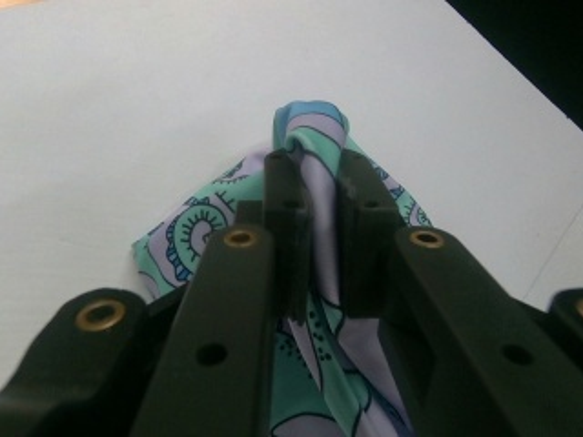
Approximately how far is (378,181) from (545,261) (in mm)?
219

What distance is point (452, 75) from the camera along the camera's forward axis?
325mm

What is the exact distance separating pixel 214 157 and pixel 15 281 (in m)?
0.10

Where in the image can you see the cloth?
(195,233)

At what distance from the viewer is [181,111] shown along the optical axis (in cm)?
21.2

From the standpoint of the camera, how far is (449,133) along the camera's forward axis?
0.29 meters

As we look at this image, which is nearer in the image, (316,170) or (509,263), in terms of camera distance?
(316,170)

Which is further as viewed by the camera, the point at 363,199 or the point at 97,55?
the point at 97,55

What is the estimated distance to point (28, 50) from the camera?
0.20 m

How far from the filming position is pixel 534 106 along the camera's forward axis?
0.35 metres

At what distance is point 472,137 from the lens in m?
0.29

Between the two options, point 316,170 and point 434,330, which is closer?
point 434,330

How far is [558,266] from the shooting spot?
0.26 meters

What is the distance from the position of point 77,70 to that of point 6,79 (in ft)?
0.10

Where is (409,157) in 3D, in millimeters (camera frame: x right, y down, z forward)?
(77, -40, 260)

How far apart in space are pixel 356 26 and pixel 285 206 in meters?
0.27

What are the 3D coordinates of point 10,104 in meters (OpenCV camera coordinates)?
(-0.131, -0.053, 0.180)

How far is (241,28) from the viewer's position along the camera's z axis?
26.1 centimetres
